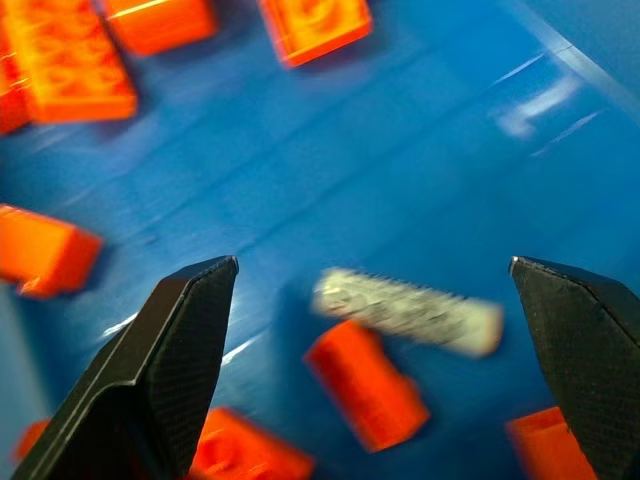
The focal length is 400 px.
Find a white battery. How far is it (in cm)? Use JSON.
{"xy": [461, 324], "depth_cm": 10.5}
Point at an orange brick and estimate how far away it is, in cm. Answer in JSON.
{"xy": [307, 29], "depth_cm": 13.8}
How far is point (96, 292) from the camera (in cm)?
12.4
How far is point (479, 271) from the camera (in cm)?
11.4
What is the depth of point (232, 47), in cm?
14.8
